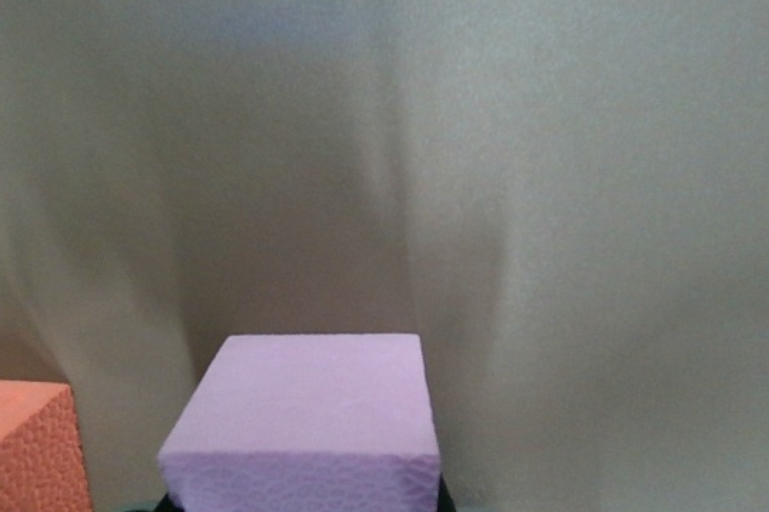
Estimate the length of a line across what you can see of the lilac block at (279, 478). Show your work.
Real size: about 5.7 cm
Edges: (165, 478), (438, 478)
Size in pixels = 438 - 165 = 273 px
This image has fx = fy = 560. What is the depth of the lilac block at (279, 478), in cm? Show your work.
Distance = focal length * real size / size in pixels = 560 * 5.7 / 273 = 11.7 cm
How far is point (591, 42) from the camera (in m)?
0.141
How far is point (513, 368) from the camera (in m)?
0.169
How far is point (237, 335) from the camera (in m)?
0.173
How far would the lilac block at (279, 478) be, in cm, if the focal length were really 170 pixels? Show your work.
Distance = focal length * real size / size in pixels = 170 * 5.7 / 273 = 3.5 cm
